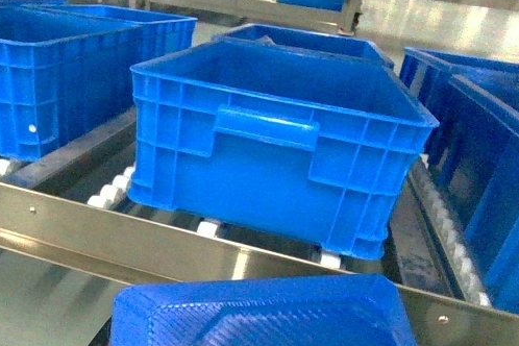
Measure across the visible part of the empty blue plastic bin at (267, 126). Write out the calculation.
Real span ~ 29.7 cm
Edges: (134, 93), (412, 163)
Apparent span = sqrt((412 - 134)**2 + (163 - 93)**2) = 287 px
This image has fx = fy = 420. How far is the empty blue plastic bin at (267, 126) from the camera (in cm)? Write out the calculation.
Distance = focal length * real span / apparent span = 420 * 29.7 / 287 = 43.5 cm
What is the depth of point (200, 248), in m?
0.460
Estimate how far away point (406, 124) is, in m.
0.391
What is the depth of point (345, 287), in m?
0.068
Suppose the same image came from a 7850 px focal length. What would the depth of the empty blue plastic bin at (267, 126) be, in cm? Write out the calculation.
Distance = focal length * real span / apparent span = 7850 * 29.7 / 287 = 812.4 cm
